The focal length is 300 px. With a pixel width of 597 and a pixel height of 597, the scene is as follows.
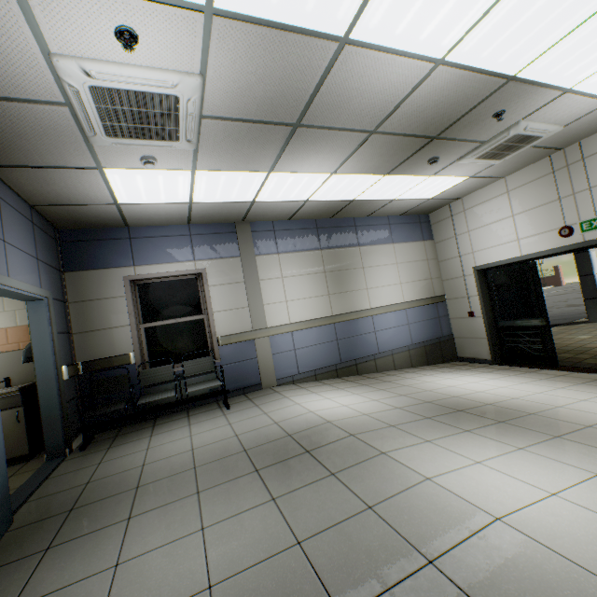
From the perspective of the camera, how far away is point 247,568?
63.4 inches

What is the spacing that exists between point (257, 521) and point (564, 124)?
19.9ft

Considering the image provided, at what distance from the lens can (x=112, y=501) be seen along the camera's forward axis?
8.38ft

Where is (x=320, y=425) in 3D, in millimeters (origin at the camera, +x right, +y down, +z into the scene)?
(251, 1456, 3414)

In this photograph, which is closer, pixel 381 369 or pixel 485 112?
pixel 485 112

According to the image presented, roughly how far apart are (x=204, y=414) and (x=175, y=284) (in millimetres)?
2402

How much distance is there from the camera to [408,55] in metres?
2.54

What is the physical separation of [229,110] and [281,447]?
332cm

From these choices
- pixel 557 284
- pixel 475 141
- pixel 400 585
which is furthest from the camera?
pixel 557 284

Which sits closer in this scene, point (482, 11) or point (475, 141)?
point (482, 11)

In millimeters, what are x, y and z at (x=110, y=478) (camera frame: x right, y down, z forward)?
(-1883, 1808, 2990)

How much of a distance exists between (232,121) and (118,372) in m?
4.23

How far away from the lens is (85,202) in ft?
13.3

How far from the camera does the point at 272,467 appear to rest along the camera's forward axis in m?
2.65

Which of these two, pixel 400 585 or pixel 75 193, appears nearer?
pixel 400 585

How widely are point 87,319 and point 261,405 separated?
10.3ft

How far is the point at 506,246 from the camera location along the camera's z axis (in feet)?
20.3

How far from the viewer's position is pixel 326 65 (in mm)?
2479

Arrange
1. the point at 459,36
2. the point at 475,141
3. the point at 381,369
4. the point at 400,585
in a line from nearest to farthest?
the point at 400,585, the point at 459,36, the point at 475,141, the point at 381,369

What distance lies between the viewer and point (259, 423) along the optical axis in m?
3.83

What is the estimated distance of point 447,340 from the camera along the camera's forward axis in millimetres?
7605

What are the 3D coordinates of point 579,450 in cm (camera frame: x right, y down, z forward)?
(226, 122, 239)

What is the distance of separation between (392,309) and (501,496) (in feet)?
17.6
